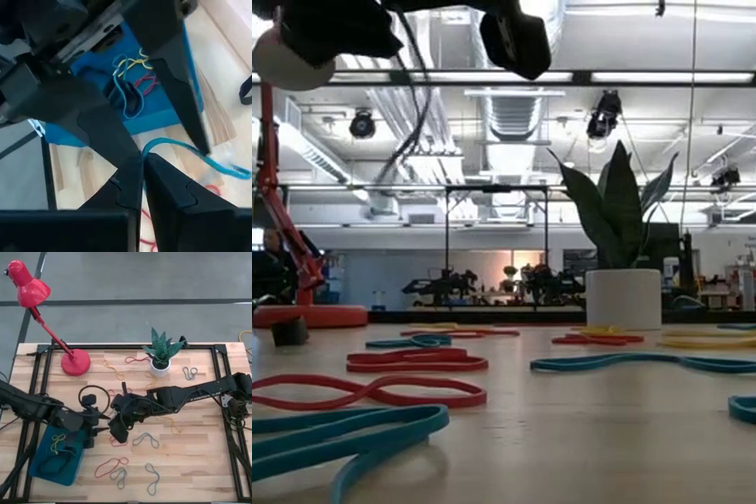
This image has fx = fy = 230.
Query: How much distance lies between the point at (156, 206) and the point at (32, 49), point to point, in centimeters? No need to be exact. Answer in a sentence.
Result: Measured point to point, the point at (156, 206) and the point at (32, 49) are 10 cm apart.
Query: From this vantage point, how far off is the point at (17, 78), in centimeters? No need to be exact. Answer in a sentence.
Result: The point at (17, 78) lies at roughly 11 cm from the camera.
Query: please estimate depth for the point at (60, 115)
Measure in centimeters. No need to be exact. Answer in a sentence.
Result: Measured from the camera, the point at (60, 115) is 12 cm away.
